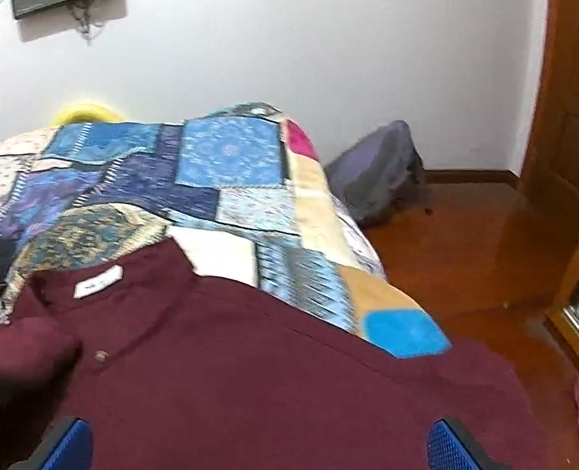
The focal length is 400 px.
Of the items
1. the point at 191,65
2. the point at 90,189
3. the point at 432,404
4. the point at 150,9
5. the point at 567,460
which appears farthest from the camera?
the point at 191,65

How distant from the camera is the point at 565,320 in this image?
3.269 feet

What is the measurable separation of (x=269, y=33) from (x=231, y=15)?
6.40 inches

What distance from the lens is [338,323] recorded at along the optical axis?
0.329 metres

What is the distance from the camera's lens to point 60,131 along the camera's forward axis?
0.766 metres

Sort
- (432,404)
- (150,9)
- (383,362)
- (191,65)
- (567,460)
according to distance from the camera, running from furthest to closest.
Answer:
(191,65), (150,9), (567,460), (383,362), (432,404)

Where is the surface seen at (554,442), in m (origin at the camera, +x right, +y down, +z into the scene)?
(0.702, 0.480, 0.742)

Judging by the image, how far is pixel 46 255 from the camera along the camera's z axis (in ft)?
1.331

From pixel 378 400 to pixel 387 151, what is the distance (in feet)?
4.396

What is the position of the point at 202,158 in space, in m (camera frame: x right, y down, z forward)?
(-0.162, -0.150, 0.737)

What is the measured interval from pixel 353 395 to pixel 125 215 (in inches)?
14.45

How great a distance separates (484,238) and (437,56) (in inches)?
33.14

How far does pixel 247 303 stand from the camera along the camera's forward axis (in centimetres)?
31.3

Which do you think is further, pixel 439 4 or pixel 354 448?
pixel 439 4

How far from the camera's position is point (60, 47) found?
1.192m

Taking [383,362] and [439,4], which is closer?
[383,362]

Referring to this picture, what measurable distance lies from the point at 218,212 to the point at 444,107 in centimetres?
155.1

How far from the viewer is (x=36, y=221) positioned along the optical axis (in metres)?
0.493

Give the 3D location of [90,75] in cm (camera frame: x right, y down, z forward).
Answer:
(-72.8, -64.6, 129.1)

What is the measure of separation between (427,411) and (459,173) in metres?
1.959

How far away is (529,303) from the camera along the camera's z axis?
3.900ft

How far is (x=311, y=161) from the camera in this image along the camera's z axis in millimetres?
829

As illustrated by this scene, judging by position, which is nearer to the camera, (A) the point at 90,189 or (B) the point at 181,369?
(B) the point at 181,369
